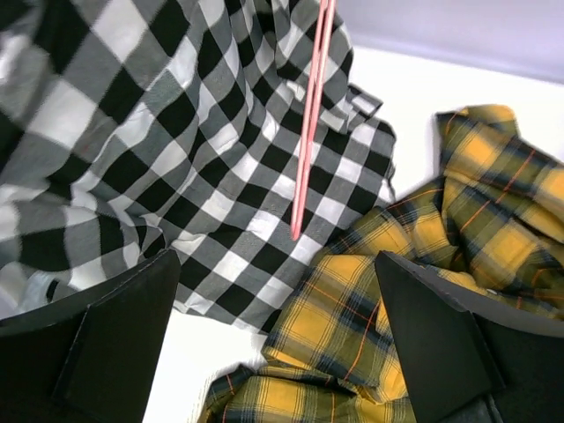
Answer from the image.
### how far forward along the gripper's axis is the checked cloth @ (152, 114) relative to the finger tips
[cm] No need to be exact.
20 cm more.

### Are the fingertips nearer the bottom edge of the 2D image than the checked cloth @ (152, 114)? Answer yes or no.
Yes.

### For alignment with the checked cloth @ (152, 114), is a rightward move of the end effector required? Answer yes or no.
no

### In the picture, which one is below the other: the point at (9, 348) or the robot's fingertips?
The point at (9, 348) appears below the robot's fingertips in the picture.

